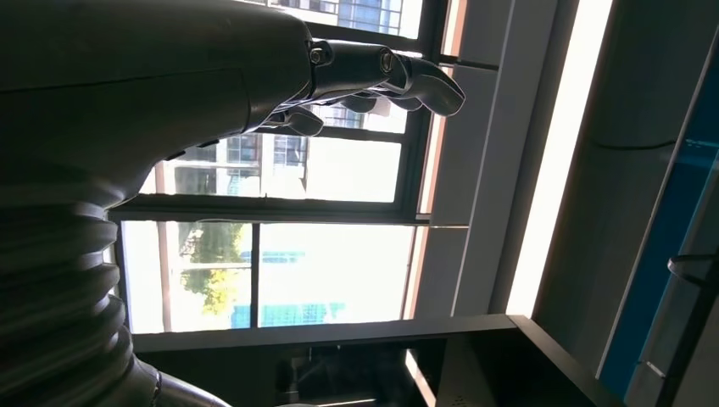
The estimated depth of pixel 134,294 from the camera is 8.4ft.
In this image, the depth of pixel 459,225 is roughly 8.8ft.
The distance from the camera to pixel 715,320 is 4.4ft.
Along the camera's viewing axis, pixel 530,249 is 5.9ft out.
